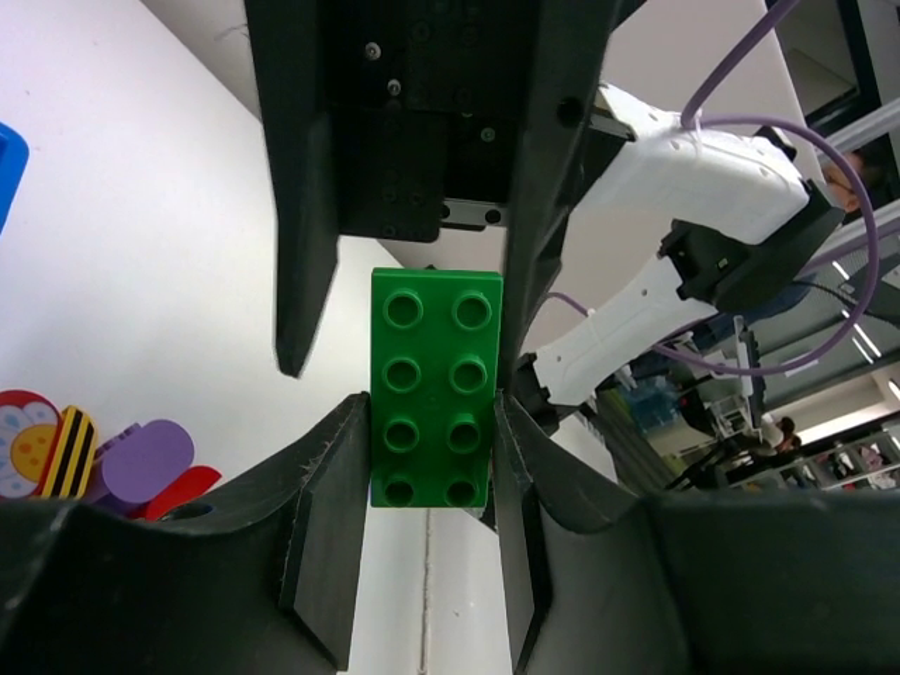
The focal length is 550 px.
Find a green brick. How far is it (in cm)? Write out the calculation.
Position in the image: (436, 317)
Endpoints: (433, 507), (436, 271)
Apparent span = √((436 − 433)² + (507 − 271)²) = 236 px
True span ≈ 6.1 cm
Distance from the camera = focal length × true span ÷ apparent span = 550 × 6.1 ÷ 236 = 14.2 cm
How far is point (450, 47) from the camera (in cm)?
17.0
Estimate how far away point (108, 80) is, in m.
0.499
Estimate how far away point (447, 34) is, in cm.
16.7
